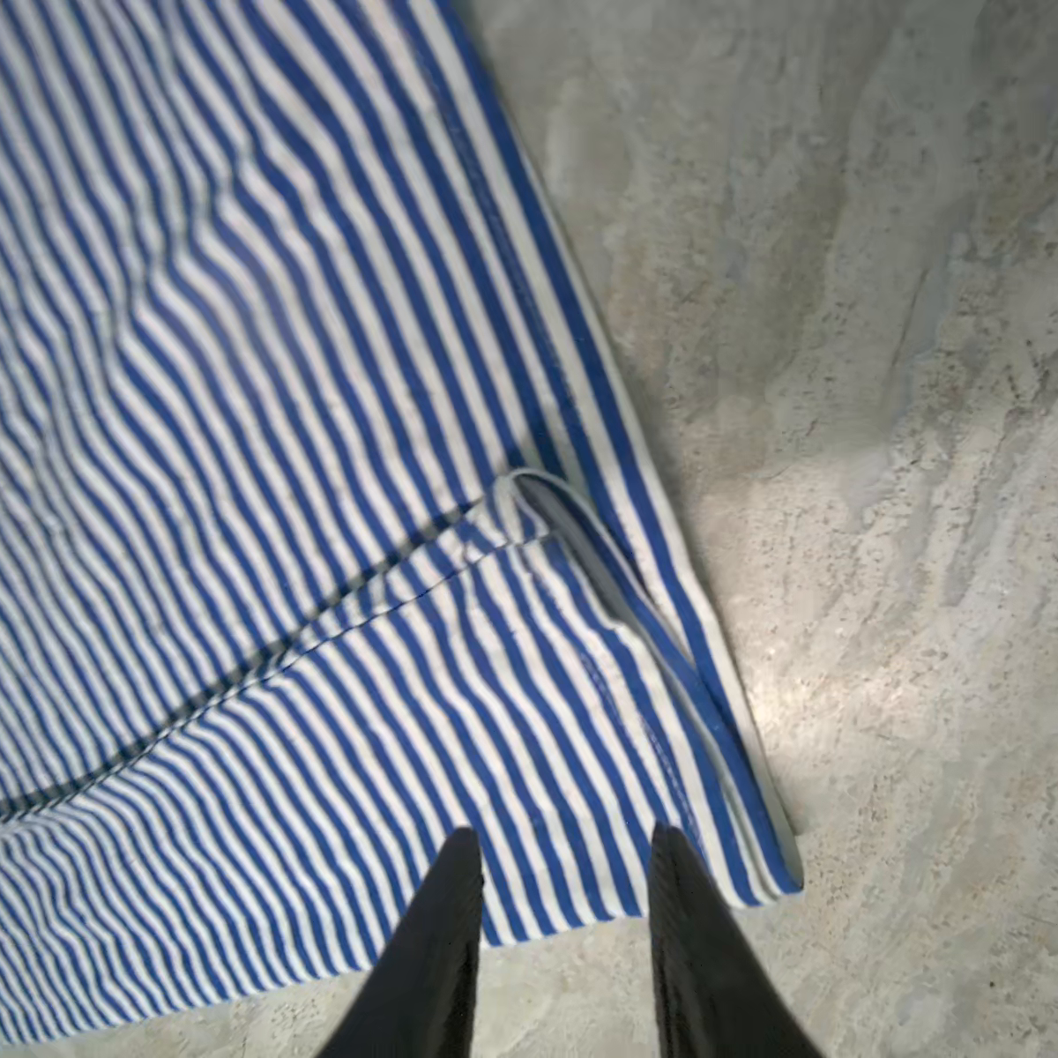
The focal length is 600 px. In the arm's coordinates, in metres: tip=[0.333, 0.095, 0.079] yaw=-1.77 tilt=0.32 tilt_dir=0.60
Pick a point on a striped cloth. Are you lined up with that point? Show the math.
Striped cloth: pixel (160, 614)
Where the gripper would land: (613, 655)
Error right in the picture ≈ -0.148 m
Error up in the picture ≈ -0.001 m
Picture right, in the arm's axes = (cos(yaw), sin(yaw)) = (cos(-1.77), sin(-1.77)) = (-0.198, -0.980)
Picture up, in the arm's axes = (-sin(yaw), cos(yaw)) = (0.980, -0.198)
Move = error right * picture right + error up * picture up = -0.148 * (-0.198, -0.980) + (-0.001) * (0.980, -0.198) = (0.028, 0.145) m
Goal = tip + move = (0.333, 0.095) + (0.028, 0.145) = (0.361, 0.240) m
Distance to move = sqrt(0.028^2 + 0.145^2) = 0.148 m
Lined up (within 0.02 m)? 0.148 >= 0.02, so no
